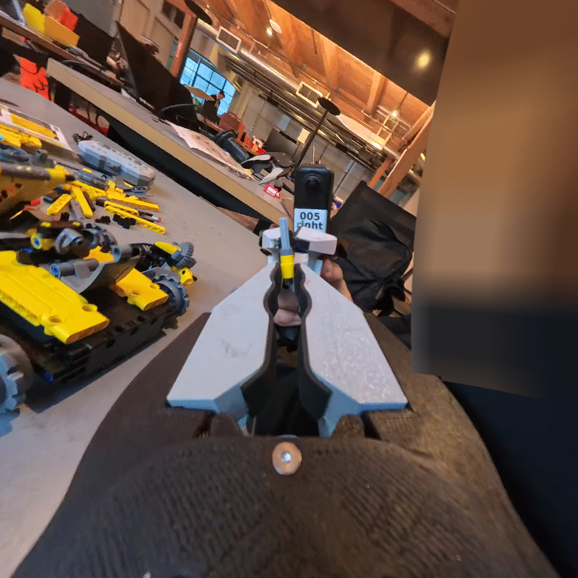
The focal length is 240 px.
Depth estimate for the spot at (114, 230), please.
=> 28.7 centimetres.
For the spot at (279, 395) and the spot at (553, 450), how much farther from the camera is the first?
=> Close to 10.6 centimetres.
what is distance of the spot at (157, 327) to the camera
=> Maybe 18.2 centimetres.
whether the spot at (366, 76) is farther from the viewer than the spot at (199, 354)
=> Yes
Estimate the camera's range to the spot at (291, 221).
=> Close to 56.4 centimetres.
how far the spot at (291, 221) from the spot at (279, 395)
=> approx 43.4 centimetres
